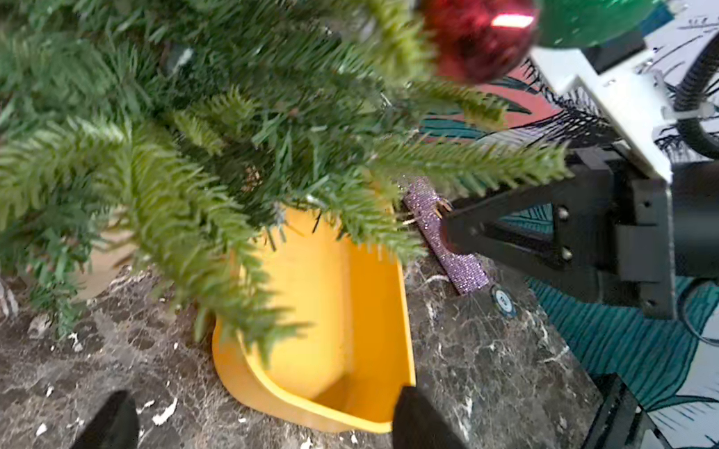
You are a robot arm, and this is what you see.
In this photo, does the spot at pixel (399,159) lie less than 0.4 m from the point the shot was taken from? (yes/no) Yes
Is the spot at pixel (24,140) more remote from the camera than the spot at pixel (90,397)? (yes/no) No
What's the camera depth reading for the spot at pixel (561,0), in metres? About 0.147 m from the camera.
which is nearer, the spot at pixel (415,70) or the spot at pixel (92,336) The spot at pixel (415,70) is the nearer one.
What is the Euclidean distance between the spot at pixel (78,66) and the spot at pixel (92,336), in metres? Best guess: 0.229 m.
How far does the spot at pixel (399,159) sit from the spot at pixel (24,140), in metres? They're about 0.137 m apart.
